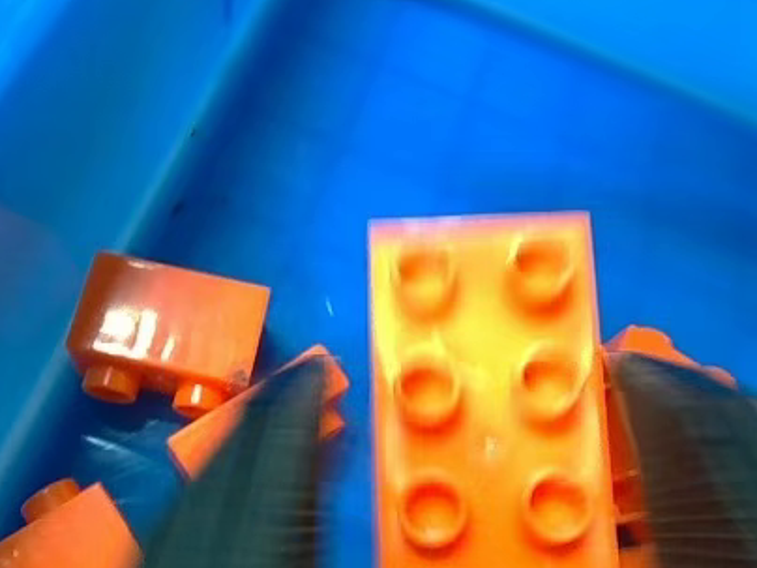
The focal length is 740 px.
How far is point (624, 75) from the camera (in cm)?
19.4
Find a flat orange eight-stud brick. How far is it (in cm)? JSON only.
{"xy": [493, 482], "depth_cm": 9.5}
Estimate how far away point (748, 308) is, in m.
0.173
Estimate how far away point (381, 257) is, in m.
0.104
